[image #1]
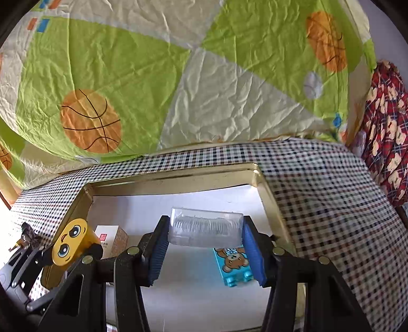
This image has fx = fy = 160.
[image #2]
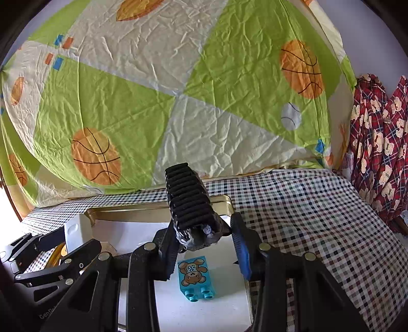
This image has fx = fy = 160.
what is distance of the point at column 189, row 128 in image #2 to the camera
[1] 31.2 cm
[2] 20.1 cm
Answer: [1]
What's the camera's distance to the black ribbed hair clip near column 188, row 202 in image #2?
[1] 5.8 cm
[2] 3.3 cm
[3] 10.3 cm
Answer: [3]
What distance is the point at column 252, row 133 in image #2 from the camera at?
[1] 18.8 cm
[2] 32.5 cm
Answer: [2]
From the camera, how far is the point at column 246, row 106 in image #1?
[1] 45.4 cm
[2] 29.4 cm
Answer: [2]
